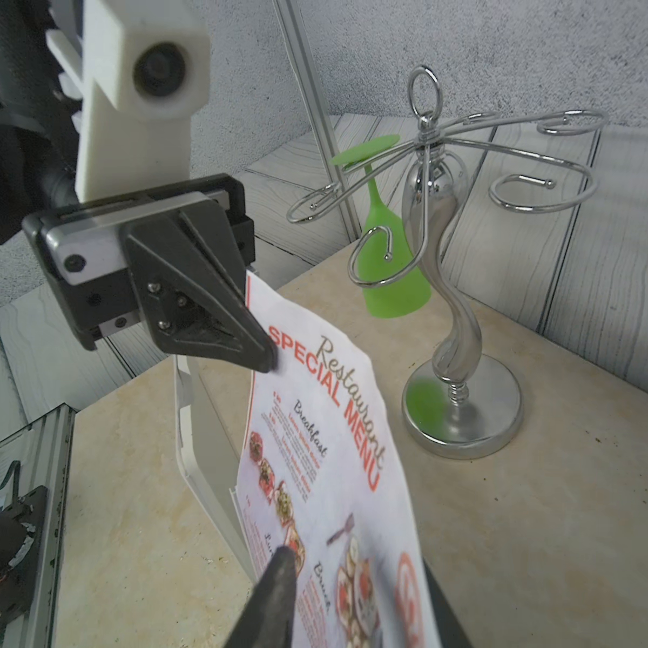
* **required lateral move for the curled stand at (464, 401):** right
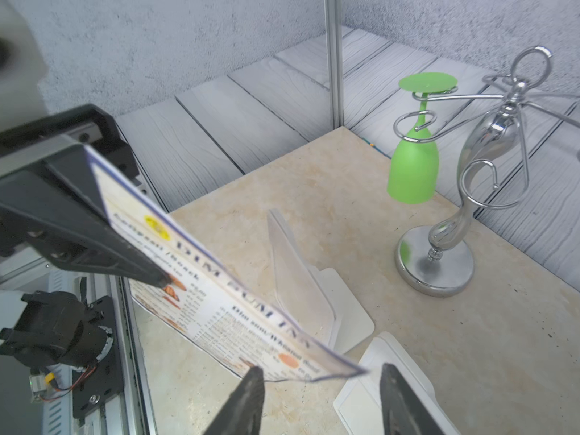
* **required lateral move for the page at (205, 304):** left
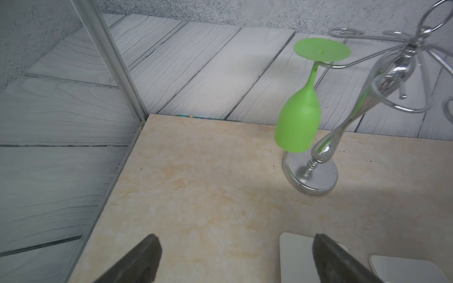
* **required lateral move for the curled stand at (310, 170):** right
